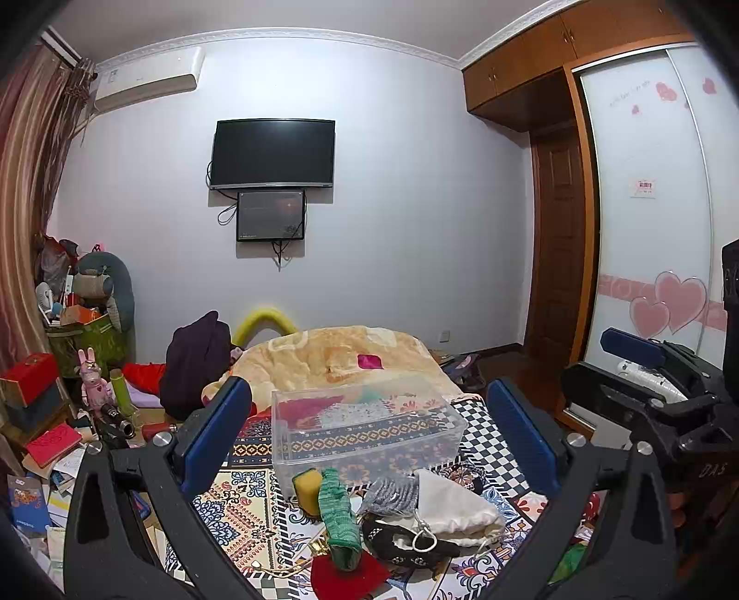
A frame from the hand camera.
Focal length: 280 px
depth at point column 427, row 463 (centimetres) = 34.2
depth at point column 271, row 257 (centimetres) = 160.6
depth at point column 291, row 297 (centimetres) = 169.0
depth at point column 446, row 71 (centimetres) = 170.6
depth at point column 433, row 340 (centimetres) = 208.6
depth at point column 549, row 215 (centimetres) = 195.8
